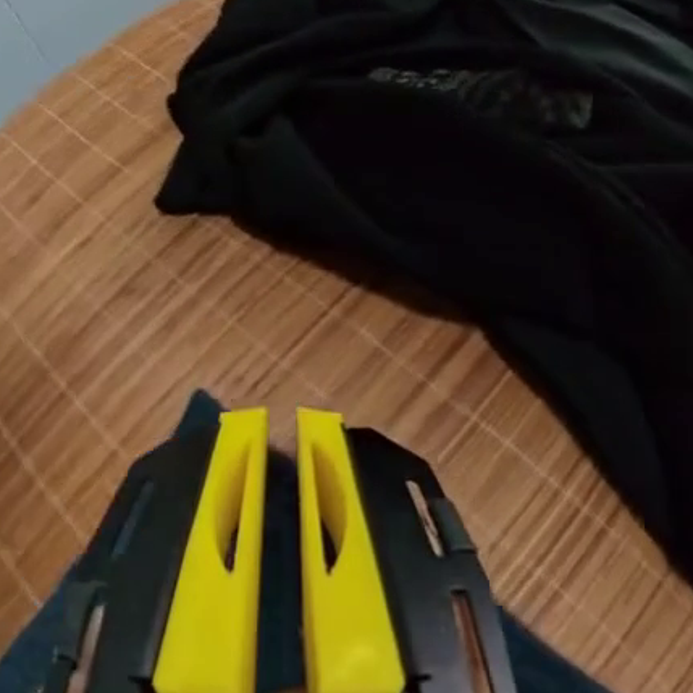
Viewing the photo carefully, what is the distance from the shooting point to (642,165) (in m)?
0.217

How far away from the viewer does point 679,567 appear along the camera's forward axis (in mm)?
228

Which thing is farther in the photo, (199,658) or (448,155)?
(448,155)

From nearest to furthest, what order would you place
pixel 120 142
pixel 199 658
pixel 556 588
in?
1. pixel 199 658
2. pixel 556 588
3. pixel 120 142

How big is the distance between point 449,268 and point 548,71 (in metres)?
0.137

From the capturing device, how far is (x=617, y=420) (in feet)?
0.769

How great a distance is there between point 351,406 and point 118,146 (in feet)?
1.039

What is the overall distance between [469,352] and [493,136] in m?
0.129

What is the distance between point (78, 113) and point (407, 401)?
421 mm

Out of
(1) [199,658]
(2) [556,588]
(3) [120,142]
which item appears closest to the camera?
(1) [199,658]

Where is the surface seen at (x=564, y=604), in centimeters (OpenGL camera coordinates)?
(13.6, -14.5, -22.3)

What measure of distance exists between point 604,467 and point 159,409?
0.288 metres

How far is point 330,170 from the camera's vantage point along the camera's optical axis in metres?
0.268

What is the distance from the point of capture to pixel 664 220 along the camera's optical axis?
0.206 m

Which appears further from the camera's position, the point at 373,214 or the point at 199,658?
the point at 373,214

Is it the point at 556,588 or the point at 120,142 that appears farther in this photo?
the point at 120,142

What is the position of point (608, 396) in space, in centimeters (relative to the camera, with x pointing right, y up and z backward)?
(15.1, -2.2, -23.7)

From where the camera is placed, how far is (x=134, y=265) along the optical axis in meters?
0.314

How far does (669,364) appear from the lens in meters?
0.210

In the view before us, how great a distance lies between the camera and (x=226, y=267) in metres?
0.311

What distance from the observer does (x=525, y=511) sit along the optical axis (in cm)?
24.6

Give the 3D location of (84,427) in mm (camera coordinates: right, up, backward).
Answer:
(-176, -49, -265)

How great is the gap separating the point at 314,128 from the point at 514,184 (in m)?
0.131
